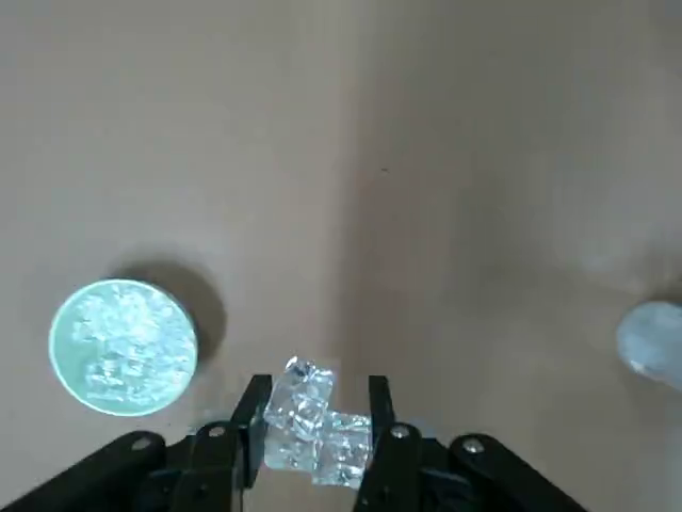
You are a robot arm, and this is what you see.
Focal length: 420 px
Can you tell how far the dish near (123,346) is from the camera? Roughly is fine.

The dish near (123,346) sits about 41 cm away.

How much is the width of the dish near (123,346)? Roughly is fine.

14 cm

